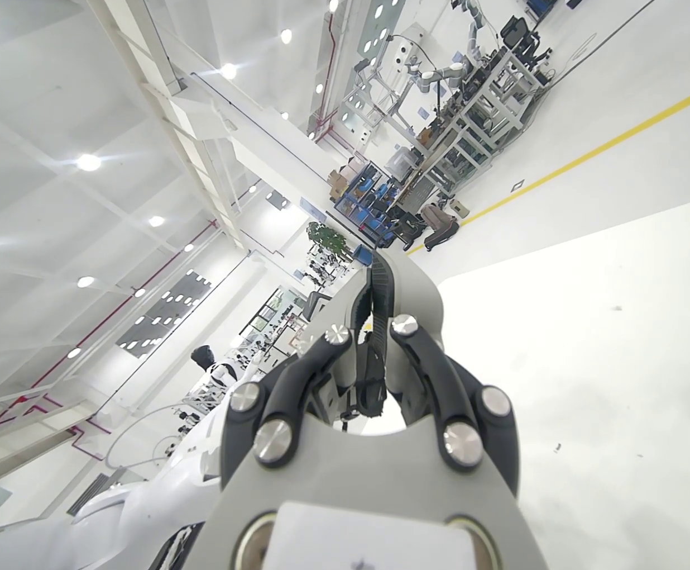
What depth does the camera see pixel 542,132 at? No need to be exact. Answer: 2.4 metres
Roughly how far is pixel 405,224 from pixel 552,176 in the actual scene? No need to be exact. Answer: 2.4 metres
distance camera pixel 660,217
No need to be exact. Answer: 0.3 metres
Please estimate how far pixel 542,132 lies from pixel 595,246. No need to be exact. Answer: 3.1 metres
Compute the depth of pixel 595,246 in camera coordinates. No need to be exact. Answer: 0.4 metres
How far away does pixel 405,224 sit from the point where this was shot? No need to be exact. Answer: 4.1 metres
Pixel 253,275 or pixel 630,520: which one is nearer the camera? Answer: pixel 630,520
